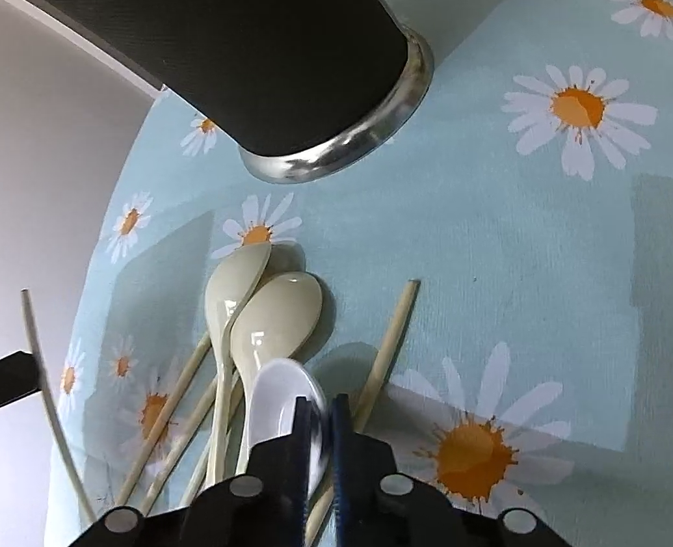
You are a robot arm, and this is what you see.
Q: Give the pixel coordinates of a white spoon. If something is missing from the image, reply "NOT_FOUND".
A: (279, 393)
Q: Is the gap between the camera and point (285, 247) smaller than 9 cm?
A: No
